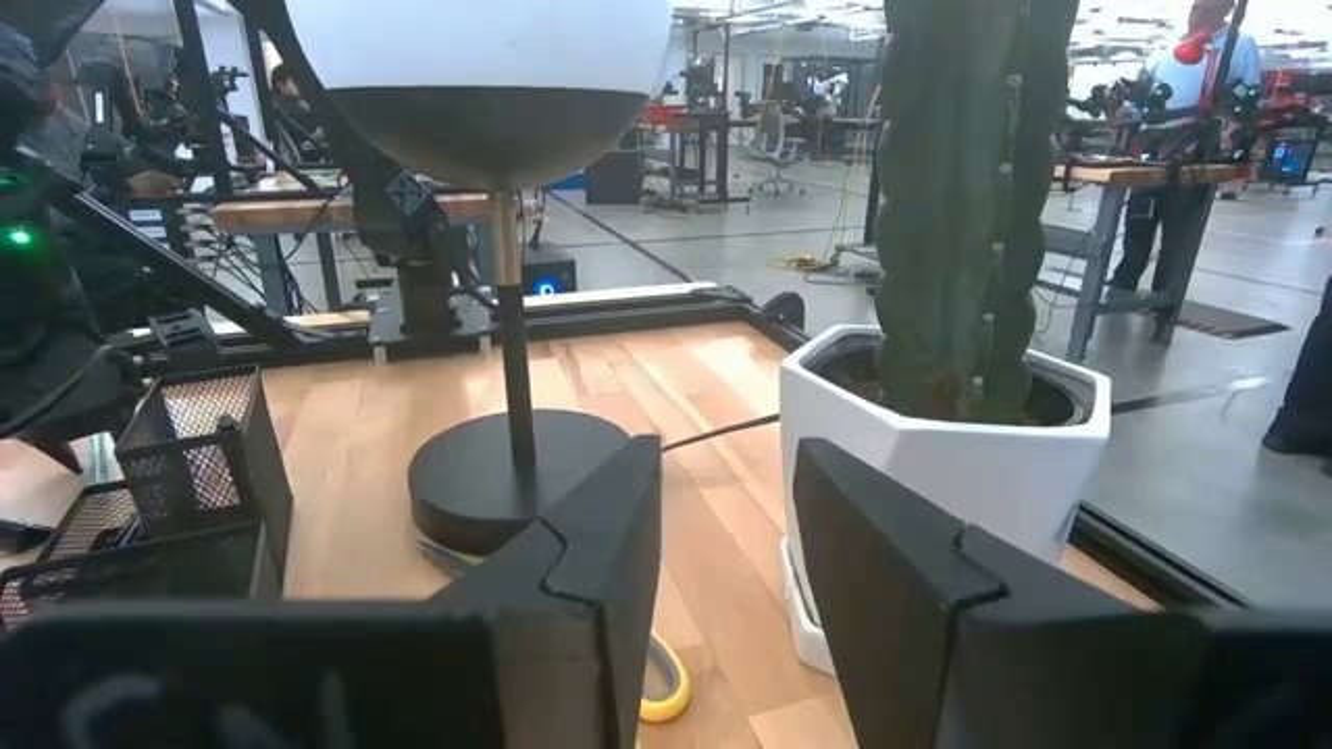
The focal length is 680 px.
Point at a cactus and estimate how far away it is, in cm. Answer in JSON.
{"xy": [972, 94], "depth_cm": 24.7}
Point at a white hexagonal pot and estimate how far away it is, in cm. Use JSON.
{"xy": [1006, 475], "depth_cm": 25.2}
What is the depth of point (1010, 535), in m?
0.27
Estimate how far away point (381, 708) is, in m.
0.04
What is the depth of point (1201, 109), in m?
3.06
